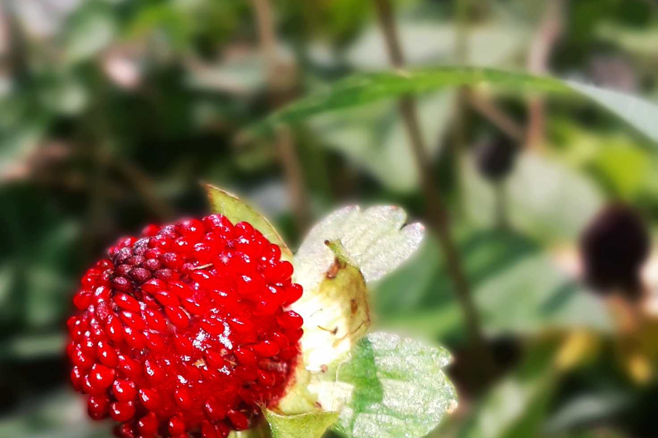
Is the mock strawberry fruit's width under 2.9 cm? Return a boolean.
true
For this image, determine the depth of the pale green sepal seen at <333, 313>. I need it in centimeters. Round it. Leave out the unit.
7
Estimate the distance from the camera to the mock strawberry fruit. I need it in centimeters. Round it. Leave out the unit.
7
